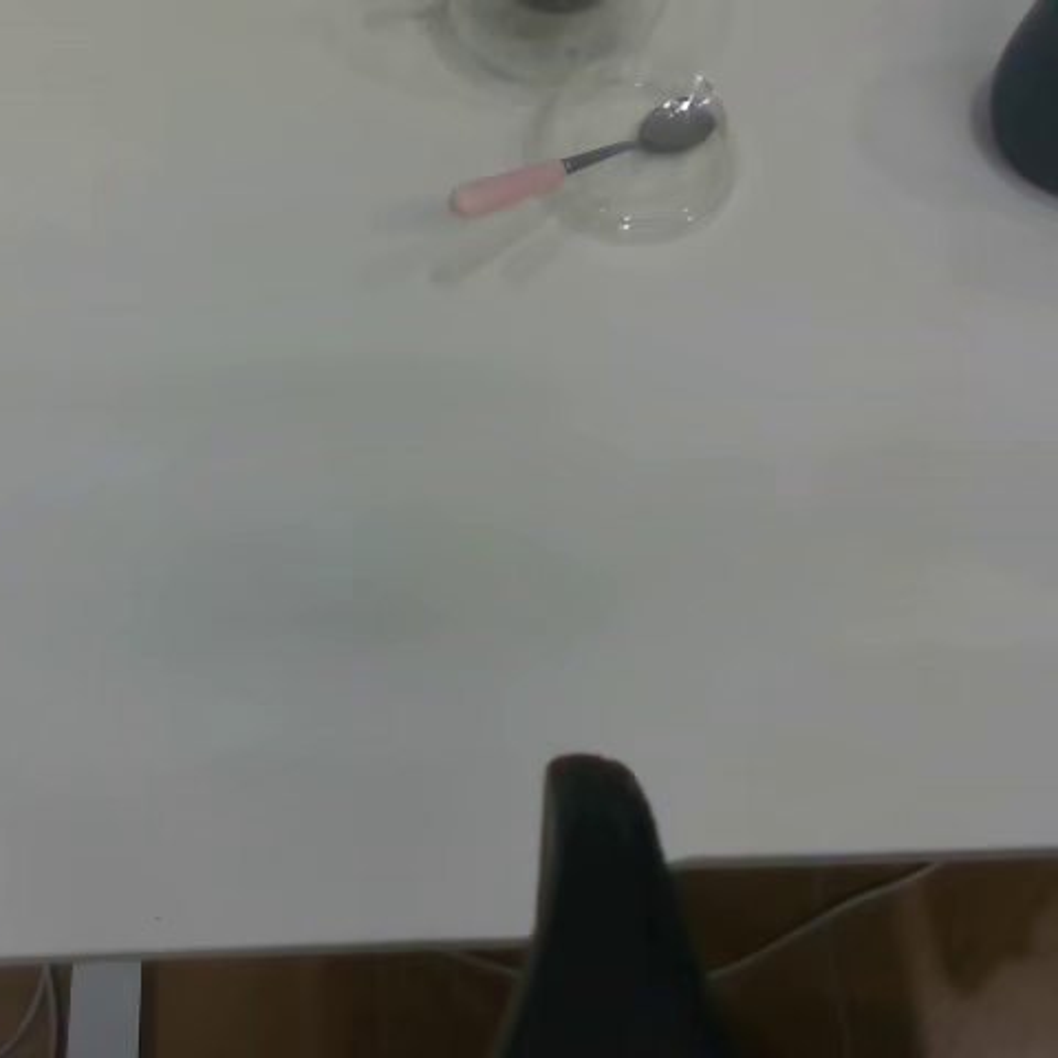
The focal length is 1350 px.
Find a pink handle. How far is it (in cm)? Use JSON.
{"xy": [497, 192], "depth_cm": 57.1}
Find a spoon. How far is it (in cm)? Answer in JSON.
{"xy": [677, 126], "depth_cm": 59.0}
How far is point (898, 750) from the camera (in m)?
0.478
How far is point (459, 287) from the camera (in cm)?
55.8
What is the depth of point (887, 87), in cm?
60.4
